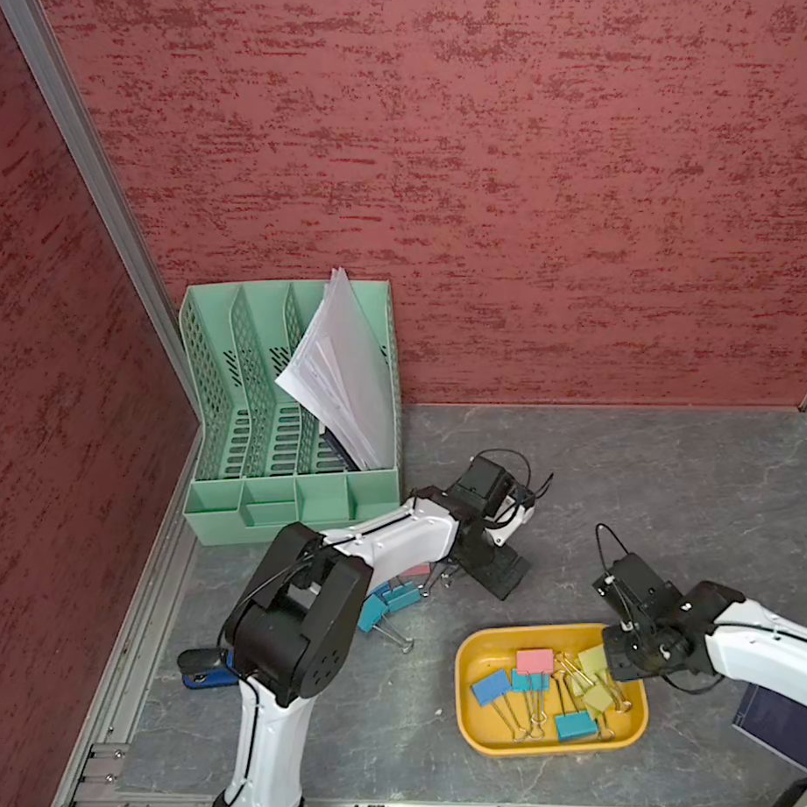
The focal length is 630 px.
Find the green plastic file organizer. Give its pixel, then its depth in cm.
(264, 454), 113.4 cm
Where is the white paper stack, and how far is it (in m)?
(340, 369), 0.957 m
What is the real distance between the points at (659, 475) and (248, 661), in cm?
79.4
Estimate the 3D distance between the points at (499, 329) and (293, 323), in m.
0.351
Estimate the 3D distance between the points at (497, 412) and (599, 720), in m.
0.604
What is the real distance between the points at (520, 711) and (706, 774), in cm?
25.0
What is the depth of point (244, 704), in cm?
58.0
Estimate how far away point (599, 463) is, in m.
1.151
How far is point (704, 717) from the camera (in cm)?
86.7
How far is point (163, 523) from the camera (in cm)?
112.3
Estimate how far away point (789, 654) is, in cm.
53.8
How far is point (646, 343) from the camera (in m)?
1.153
